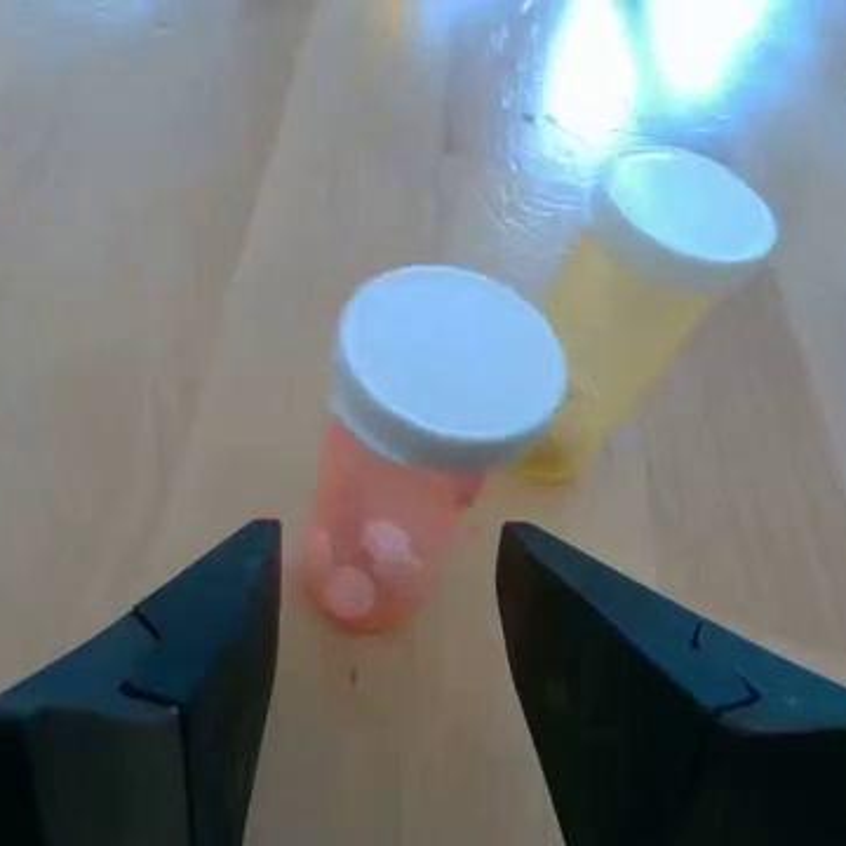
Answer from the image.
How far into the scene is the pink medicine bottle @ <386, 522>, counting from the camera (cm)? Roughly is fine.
10 cm
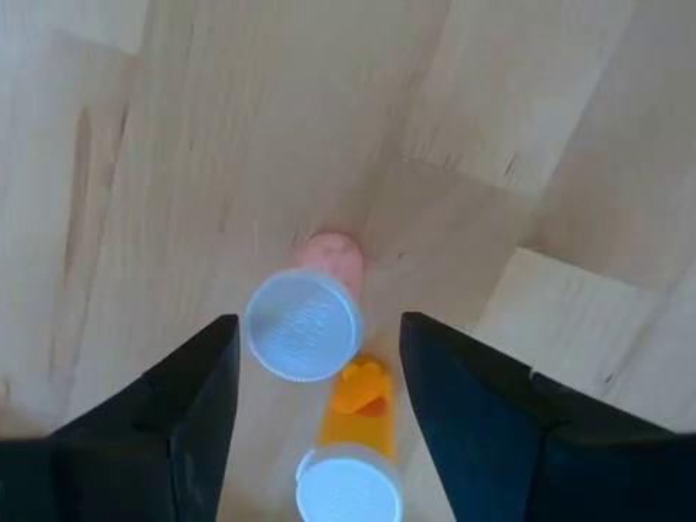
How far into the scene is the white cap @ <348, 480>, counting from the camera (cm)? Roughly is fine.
11 cm
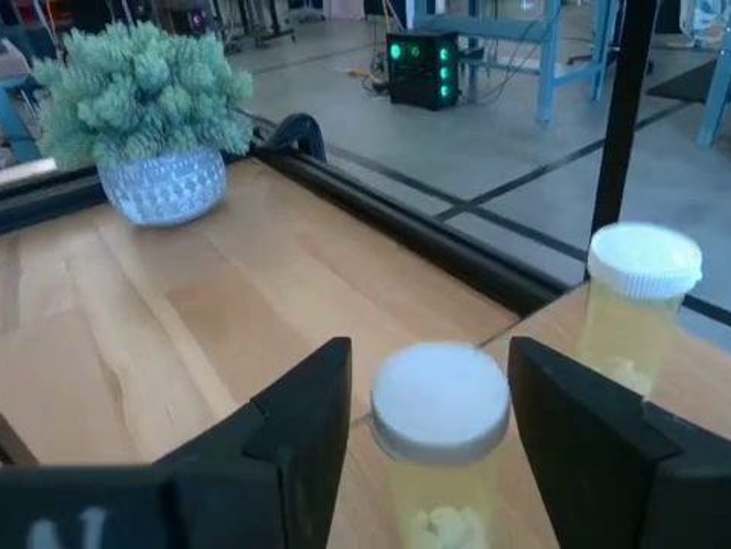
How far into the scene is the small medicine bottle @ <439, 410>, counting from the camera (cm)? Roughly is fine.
9 cm
